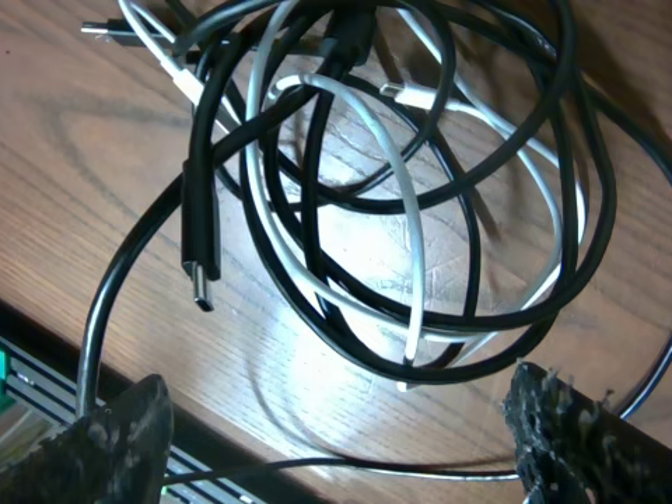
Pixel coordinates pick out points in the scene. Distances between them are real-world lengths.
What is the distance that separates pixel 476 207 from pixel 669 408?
0.126 m

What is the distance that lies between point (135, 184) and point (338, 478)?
21.7 cm

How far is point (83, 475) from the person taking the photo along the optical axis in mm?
64

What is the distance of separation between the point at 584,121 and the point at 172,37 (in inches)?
6.86

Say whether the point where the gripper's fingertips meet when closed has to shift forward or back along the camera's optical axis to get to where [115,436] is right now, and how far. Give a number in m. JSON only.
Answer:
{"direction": "back", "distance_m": 0.022}

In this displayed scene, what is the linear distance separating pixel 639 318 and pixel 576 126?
8.7 cm

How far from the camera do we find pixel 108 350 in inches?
12.37

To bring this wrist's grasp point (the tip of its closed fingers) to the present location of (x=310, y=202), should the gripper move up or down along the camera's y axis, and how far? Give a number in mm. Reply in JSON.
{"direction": "up", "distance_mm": 50}

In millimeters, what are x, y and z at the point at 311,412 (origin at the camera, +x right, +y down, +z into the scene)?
(-15, 97, 274)

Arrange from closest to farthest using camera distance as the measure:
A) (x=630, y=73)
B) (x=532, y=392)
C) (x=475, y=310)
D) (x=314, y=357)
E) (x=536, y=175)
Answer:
(x=532, y=392)
(x=630, y=73)
(x=536, y=175)
(x=475, y=310)
(x=314, y=357)

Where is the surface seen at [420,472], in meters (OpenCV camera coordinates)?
(0.050, 0.129, 0.266)

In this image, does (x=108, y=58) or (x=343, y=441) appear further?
(x=343, y=441)

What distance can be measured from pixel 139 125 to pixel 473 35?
0.166 metres

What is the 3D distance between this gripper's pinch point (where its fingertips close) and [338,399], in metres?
0.177

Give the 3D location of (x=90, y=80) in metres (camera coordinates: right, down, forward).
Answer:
(-0.127, -0.089, 0.230)

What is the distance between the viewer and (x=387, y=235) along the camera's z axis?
214 millimetres

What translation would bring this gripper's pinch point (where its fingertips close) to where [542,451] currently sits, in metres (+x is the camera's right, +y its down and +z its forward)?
(0.039, 0.002, -0.012)

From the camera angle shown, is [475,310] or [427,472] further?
[427,472]

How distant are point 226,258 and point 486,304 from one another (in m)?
0.137

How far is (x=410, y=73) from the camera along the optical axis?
7.18 inches

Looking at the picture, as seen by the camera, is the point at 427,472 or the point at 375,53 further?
the point at 427,472

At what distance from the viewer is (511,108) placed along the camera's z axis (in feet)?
0.578

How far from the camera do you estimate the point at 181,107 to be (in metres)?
0.220

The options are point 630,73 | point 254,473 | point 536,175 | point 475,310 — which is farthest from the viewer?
point 254,473

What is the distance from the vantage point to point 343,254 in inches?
8.84

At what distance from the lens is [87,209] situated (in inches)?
10.50

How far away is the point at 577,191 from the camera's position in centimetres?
17.7
